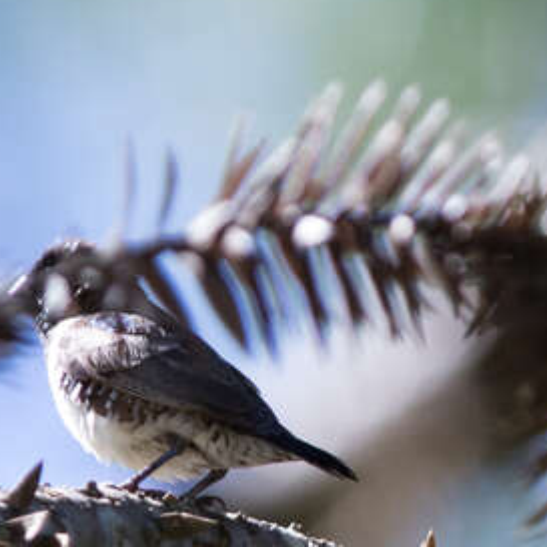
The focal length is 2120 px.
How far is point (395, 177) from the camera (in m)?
0.332
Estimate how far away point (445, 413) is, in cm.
55.1
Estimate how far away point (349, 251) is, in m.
0.321
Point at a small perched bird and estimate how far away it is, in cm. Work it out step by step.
Position in the image: (147, 381)
Opposite edges: (19, 281), (355, 477)
Size in the image = sqrt((355 - 19)^2 + (477 - 281)^2) = 389 px
Actual size ≈ 9.0 cm
Depth = focal length * actual size / size in the image = 2120 * 9.0 / 389 = 49.0 cm
